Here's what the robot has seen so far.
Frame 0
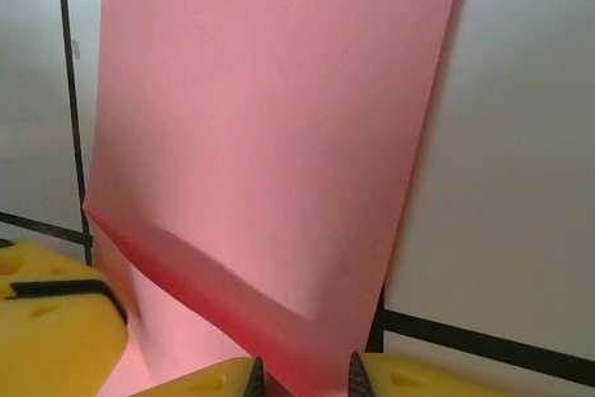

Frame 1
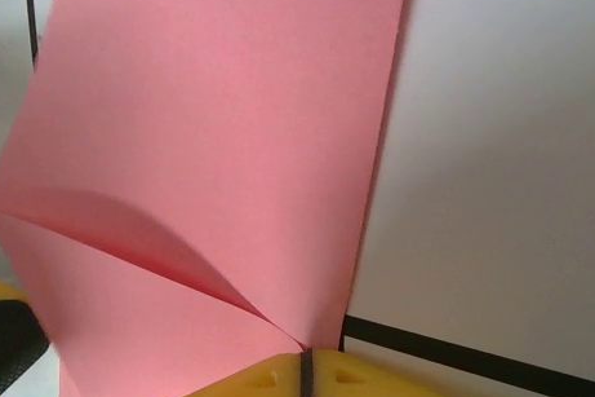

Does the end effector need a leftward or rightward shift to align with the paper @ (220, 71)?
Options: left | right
left
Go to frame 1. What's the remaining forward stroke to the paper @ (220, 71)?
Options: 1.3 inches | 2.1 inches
1.3 inches
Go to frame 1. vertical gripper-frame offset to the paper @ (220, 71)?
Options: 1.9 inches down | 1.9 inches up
1.9 inches up
